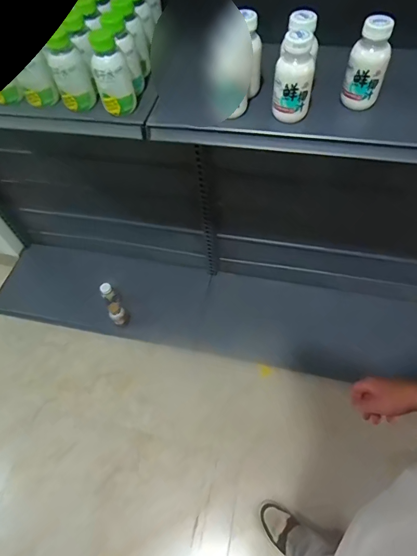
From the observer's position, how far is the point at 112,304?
4.596 feet

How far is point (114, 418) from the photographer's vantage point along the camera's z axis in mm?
1357

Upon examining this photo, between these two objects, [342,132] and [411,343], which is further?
[411,343]

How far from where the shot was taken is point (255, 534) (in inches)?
47.06

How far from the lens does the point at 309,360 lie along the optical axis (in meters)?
1.73

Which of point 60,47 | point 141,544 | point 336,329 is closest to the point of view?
point 60,47

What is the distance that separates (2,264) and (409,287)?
6.352 ft

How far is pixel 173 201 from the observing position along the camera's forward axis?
139.6 centimetres

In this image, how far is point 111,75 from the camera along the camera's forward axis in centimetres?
60.9

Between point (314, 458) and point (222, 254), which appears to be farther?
point (222, 254)

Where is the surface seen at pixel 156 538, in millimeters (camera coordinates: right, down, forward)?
(-169, 841, 1184)

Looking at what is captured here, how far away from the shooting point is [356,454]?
1180 mm

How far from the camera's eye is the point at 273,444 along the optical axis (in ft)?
4.26

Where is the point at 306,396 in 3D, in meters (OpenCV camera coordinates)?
(0.346, 0.420, 1.294)

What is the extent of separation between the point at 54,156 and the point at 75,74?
2.374 ft

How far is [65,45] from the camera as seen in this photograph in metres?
0.61

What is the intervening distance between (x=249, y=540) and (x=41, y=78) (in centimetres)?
139.1

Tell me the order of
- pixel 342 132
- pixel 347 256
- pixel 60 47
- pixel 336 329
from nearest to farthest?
1. pixel 60 47
2. pixel 342 132
3. pixel 347 256
4. pixel 336 329

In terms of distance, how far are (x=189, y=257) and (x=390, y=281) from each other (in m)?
0.83

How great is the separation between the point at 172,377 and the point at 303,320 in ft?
2.17

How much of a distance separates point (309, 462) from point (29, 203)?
1466 mm

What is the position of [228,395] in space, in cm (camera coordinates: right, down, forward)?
(7.5, 44.2, 138.1)

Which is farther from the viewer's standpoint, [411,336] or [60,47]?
[411,336]
